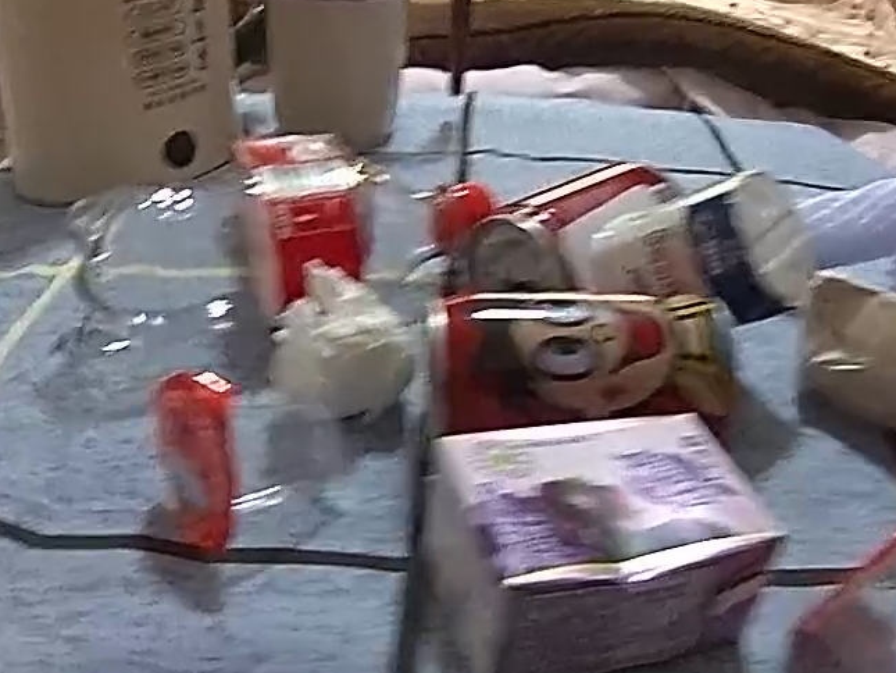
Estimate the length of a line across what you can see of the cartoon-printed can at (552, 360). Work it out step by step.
Physical size ≈ 8.4 cm
Edge pixels: (431, 363), (731, 357)
Apparent size = √((731 - 431)² + (363 - 357)²) = 300 px
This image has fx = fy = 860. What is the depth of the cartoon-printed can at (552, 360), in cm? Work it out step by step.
Depth = focal length · physical size / apparent size = 860 · 8.4 / 300 = 24.1 cm
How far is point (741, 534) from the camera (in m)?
0.182
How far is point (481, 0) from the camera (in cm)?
75.8
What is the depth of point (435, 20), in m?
0.748
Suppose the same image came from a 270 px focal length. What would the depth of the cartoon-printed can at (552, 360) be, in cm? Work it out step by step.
Depth = focal length · physical size / apparent size = 270 · 8.4 / 300 = 7.6 cm
